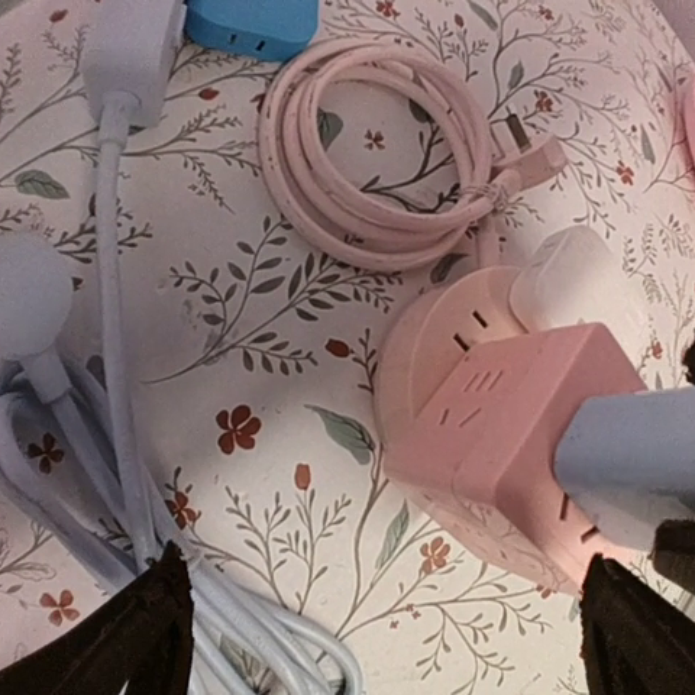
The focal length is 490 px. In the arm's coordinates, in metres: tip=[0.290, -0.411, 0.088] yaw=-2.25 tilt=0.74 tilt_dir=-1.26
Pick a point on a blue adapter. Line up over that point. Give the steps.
Blue adapter: pixel (268, 29)
Where the gripper would land: (283, 517)
Offset right in the picture ≈ -0.022 m
Offset up in the picture ≈ 0.187 m
Picture right, in the arm's axes = (cos(yaw), sin(yaw)) = (cos(-2.25), sin(-2.25)) = (-0.628, -0.778)
Picture up, in the arm's axes = (-sin(yaw), cos(yaw)) = (0.778, -0.628)
Move = offset right × picture right + offset up × picture up = -0.022 × (-0.628, -0.778) + 0.187 × (0.778, -0.628) = (0.159, -0.100) m
Goal = tip + move = (0.290, -0.411) + (0.159, -0.100) = (0.449, -0.511) m
Length of the move = √(0.159² + (-0.100)²) = 0.188 m
Lined up before the move (within 0.02 m)? 0.188 ≥ 0.02, so no
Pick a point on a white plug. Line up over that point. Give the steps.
White plug: pixel (136, 36)
Where the gripper would land: (283, 517)
Offset right in the picture ≈ -0.069 m
Offset up in the picture ≈ 0.149 m
Picture right, in the arm's axes = (cos(yaw), sin(yaw)) = (cos(-2.25), sin(-2.25)) = (-0.628, -0.778)
Picture up, in the arm's axes = (-sin(yaw), cos(yaw)) = (0.778, -0.628)
Move = offset right × picture right + offset up × picture up = -0.069 × (-0.628, -0.778) + 0.149 × (0.778, -0.628) = (0.159, -0.040) m
Goal = tip + move = (0.290, -0.411) + (0.159, -0.040) = (0.449, -0.451) m
Length of the move = √(0.159² + (-0.040)²) = 0.164 m
Lined up before the move (within 0.02 m)? 0.164 ≥ 0.02, so no
